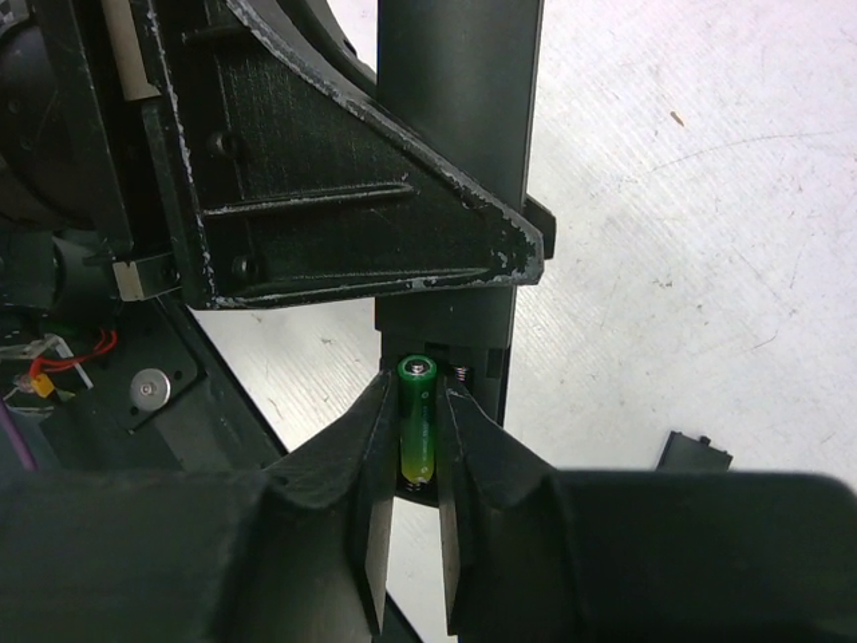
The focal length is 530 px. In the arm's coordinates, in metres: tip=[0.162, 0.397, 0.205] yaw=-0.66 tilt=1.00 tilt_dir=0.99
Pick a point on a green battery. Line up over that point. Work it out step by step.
Green battery: at (418, 371)
Where the gripper would land: (415, 386)
Error right in the image ≈ 0.001 m
Error up in the image ≈ 0.005 m
Image right, in the arm's axes = (cos(yaw), sin(yaw)) = (cos(-0.66), sin(-0.66)) = (0.790, -0.613)
Image up, in the arm's axes = (-sin(yaw), cos(yaw)) = (0.613, 0.790)
Move = error right * image right + error up * image up = 0.001 * (0.790, -0.613) + 0.005 * (0.613, 0.790) = (0.004, 0.003) m
Goal = tip + move = (0.162, 0.397) + (0.004, 0.003) = (0.166, 0.400) m
Length of the move = sqrt(0.004^2 + 0.003^2) = 0.005 m
Already lined up (within 0.02 m)? 0.005 < 0.02, so yes
